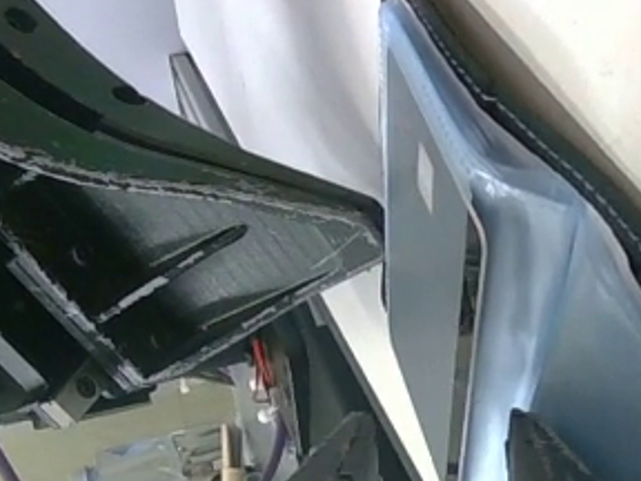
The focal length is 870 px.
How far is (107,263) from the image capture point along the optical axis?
23.8 centimetres

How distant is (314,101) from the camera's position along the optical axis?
294mm

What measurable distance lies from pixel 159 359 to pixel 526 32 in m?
0.14

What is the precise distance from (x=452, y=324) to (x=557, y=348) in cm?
2.6

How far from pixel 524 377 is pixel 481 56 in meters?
0.06

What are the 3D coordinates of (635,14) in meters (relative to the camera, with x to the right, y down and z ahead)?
(0.040, -0.029, 0.109)

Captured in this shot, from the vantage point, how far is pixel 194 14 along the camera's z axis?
0.55 m

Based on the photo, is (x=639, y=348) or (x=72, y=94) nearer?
(x=639, y=348)

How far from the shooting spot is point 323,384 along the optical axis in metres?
0.38

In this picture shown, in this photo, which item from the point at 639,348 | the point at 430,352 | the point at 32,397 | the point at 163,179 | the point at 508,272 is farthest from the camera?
the point at 32,397

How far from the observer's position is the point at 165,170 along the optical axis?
0.22 m

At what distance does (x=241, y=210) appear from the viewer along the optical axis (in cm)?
21.8

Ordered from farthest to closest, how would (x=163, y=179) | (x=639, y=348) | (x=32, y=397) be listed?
1. (x=32, y=397)
2. (x=163, y=179)
3. (x=639, y=348)

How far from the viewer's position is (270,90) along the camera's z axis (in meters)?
0.36

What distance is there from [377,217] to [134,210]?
0.201ft

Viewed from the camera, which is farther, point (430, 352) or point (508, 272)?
point (430, 352)

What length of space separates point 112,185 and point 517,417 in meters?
0.12

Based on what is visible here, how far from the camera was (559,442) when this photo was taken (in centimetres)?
11.9

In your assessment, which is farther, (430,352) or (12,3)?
(12,3)

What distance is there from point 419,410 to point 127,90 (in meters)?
0.12

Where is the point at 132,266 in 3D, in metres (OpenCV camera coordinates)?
(-0.048, 0.007, 0.238)

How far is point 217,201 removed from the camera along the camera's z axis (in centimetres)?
21.8

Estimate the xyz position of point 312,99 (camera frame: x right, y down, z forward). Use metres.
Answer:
(-0.002, -0.046, 0.298)
